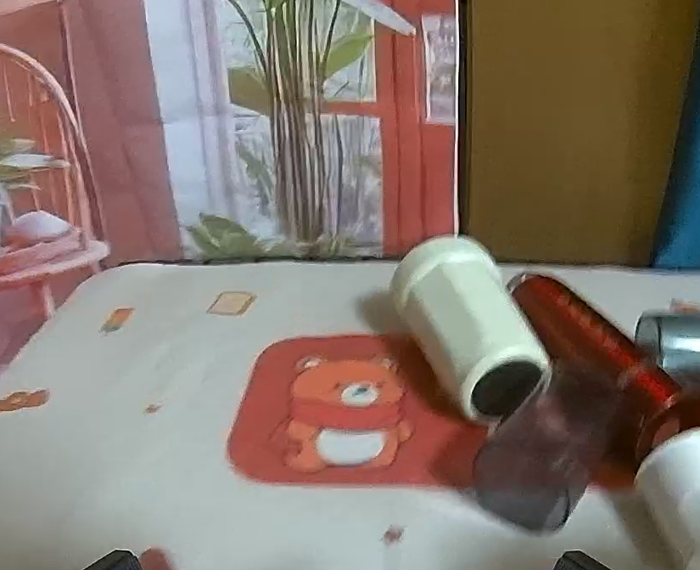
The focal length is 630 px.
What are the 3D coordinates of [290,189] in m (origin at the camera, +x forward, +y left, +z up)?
(0.846, 0.079, 0.130)

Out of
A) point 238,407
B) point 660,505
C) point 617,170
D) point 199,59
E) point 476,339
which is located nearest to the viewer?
point 660,505

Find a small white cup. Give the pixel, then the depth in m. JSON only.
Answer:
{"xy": [696, 499], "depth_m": 0.300}

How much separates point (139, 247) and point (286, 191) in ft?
0.73

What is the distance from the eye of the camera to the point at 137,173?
820mm

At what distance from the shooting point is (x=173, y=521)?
1.196 feet

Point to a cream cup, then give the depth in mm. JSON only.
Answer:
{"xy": [462, 320], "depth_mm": 433}

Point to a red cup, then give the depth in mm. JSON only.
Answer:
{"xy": [598, 350], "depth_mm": 426}

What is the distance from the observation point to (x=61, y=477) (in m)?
0.40

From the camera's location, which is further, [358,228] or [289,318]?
[358,228]

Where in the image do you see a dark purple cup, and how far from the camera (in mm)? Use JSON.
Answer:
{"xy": [551, 456], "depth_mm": 322}

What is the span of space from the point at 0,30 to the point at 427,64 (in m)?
0.56

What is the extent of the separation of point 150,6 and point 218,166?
0.24 metres

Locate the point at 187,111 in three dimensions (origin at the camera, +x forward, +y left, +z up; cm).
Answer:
(78.6, 20.7, 23.0)

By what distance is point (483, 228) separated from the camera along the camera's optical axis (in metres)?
0.86

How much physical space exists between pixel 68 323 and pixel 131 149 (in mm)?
298

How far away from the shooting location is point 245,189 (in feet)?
2.77

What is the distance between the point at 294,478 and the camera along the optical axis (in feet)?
1.30

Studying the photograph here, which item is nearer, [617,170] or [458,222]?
[617,170]

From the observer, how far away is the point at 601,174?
700mm

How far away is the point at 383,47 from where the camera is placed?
772mm
